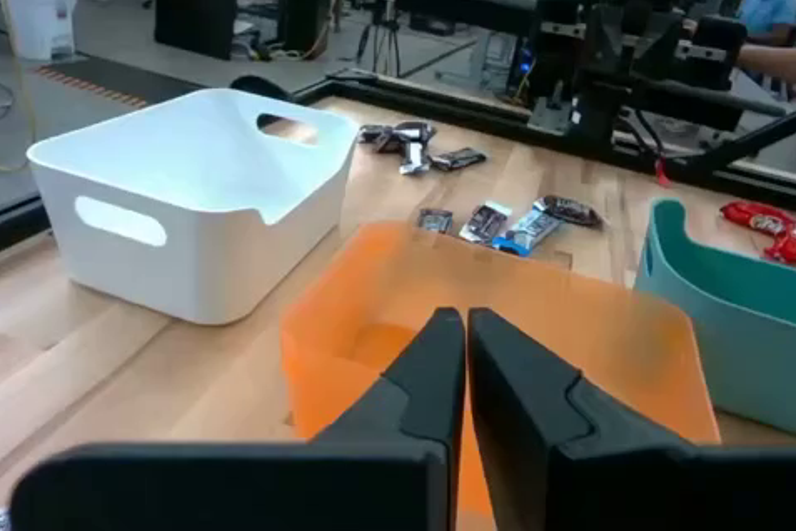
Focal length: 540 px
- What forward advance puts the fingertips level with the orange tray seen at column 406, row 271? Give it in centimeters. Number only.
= 20.8
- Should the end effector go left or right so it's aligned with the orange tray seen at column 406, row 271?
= left
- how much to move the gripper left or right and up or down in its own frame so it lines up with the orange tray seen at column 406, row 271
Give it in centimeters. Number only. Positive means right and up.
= (-1.8, -7.9)
